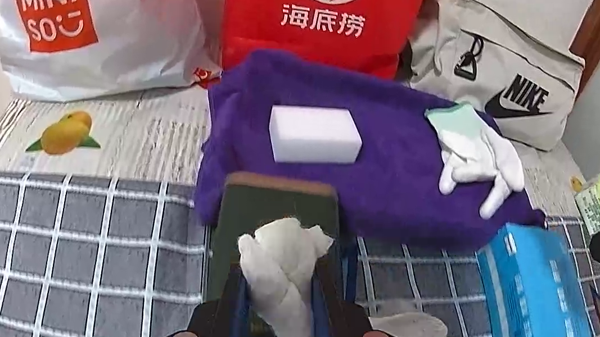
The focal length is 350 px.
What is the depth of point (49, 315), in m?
0.199
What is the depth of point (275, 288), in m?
0.108
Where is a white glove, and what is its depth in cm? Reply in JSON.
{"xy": [479, 156], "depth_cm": 34.0}
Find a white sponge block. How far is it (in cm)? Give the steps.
Position in the image: (314, 135)
Opposite edges: (269, 134), (359, 136)
Apparent size = sqrt((359 - 269)^2 + (136 - 134)^2) = 90 px
Physical size: about 8.5 cm
Distance = focal length * physical size / apparent size = 350 * 8.5 / 90 = 33.1 cm
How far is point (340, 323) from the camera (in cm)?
8.6
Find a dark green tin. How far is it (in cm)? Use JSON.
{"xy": [278, 206], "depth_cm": 22.0}
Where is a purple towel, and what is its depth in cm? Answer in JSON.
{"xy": [396, 184], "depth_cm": 32.8}
